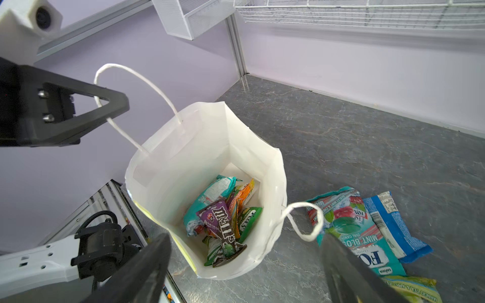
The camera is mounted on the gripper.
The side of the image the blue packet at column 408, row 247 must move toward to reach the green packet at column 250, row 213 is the left.
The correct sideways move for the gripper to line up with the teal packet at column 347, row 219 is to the right.
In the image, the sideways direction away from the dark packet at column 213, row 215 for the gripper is right.
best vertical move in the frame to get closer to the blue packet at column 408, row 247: down
